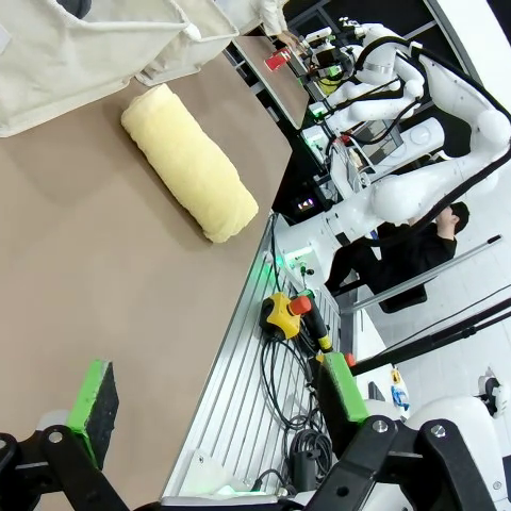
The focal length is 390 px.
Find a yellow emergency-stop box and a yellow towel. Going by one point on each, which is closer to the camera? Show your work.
Yellow emergency-stop box: pixel (282, 314), depth ≈ 80.4 cm
Yellow towel: pixel (188, 162), depth ≈ 45.6 cm
Depths: 45.6 < 80.4
Closer: yellow towel
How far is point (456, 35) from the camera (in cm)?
279.8
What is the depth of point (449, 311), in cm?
234.2
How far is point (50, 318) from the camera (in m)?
0.285
